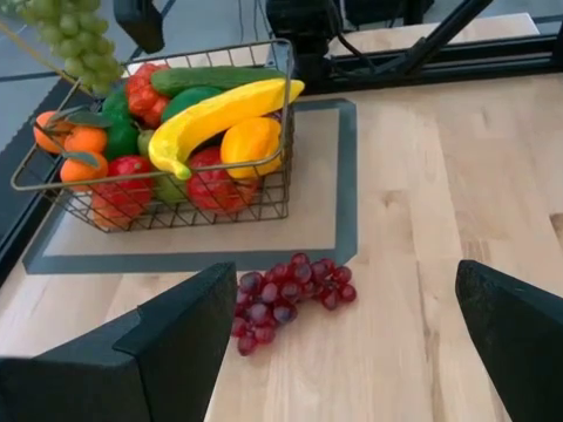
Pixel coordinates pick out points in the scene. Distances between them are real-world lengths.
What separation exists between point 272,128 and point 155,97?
0.525ft

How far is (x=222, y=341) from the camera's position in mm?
96

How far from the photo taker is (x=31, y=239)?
1.706 ft

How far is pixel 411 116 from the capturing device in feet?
1.68

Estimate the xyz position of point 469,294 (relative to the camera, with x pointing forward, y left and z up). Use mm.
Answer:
(96, -50, -22)

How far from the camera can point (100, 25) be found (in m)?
0.41

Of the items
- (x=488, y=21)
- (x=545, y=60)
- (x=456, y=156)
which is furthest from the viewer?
(x=488, y=21)

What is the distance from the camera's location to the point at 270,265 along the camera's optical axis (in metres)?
0.41

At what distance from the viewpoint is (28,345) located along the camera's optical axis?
41.9 cm

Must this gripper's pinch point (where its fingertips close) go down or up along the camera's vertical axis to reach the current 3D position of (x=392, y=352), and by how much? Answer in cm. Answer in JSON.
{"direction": "down", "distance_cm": 10.5}

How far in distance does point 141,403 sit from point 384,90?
56.7 centimetres

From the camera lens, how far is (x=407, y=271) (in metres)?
0.37

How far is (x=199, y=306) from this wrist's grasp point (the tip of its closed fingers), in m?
0.04

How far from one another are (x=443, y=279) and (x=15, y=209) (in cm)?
215.0

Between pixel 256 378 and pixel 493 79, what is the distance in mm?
506

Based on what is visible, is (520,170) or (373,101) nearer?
(520,170)

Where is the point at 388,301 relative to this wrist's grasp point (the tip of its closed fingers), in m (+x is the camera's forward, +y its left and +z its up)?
(0.249, -0.085, -0.067)

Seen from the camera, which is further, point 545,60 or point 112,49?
point 545,60

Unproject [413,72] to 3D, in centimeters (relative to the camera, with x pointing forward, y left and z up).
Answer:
(53.8, -19.2, 20.2)

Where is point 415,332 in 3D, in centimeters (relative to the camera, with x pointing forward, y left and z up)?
(33.3, -12.2, -11.0)

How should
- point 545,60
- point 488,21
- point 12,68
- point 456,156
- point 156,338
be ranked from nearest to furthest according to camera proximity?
1. point 156,338
2. point 456,156
3. point 545,60
4. point 488,21
5. point 12,68

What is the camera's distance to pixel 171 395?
0.07m

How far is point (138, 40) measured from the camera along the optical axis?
347mm

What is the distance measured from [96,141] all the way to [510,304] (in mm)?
419

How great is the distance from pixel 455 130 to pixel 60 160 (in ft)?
1.84

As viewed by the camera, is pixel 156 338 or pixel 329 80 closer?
pixel 156 338

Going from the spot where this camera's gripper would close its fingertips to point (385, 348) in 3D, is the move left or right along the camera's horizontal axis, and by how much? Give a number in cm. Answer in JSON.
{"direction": "right", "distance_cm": 7.4}
